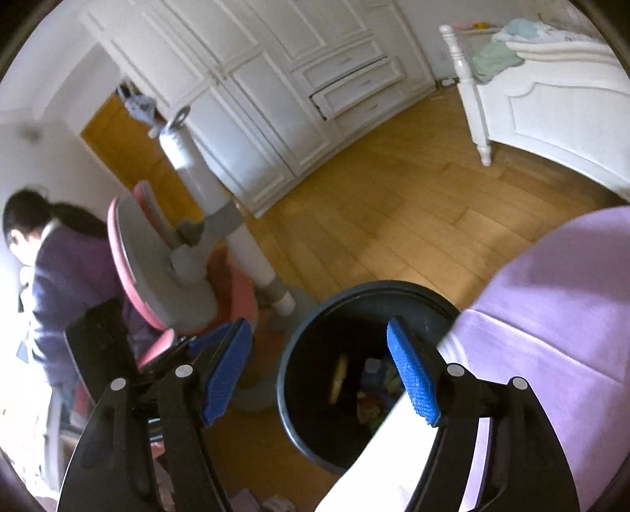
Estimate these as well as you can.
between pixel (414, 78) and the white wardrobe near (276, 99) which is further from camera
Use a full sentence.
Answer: Checking pixel (414, 78) against the white wardrobe near (276, 99), the farther from the camera turns out to be pixel (414, 78).
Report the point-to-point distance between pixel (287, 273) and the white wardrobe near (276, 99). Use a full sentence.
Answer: Taking depth into account, pixel (287, 273) and the white wardrobe near (276, 99) are 1.2 m apart.
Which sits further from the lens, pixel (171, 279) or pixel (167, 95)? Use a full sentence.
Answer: Depth comparison of pixel (167, 95) and pixel (171, 279): the farther is pixel (167, 95).
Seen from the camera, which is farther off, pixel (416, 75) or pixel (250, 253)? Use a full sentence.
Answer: Seen from the camera, of pixel (416, 75) and pixel (250, 253) the further one is pixel (416, 75).
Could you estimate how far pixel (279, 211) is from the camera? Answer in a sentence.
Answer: The distance between the camera and pixel (279, 211) comes out to 1.8 m.
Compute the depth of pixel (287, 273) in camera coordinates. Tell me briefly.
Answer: The range from the camera to pixel (287, 273) is 1.3 m.
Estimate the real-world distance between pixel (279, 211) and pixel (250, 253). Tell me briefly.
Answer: Pixel (279, 211) and pixel (250, 253) are 1.1 m apart.
